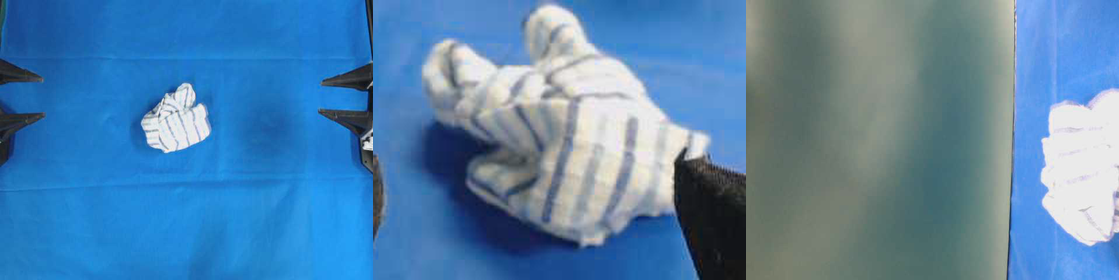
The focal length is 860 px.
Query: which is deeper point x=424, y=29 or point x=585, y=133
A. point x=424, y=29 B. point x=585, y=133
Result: A
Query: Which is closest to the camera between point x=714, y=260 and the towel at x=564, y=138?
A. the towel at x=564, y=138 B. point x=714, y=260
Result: B
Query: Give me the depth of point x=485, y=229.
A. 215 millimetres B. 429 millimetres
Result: B
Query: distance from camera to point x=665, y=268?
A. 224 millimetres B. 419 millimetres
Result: B
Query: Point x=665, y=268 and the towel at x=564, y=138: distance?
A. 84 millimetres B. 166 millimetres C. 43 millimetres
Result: A
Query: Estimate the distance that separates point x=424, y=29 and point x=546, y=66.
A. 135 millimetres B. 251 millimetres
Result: A
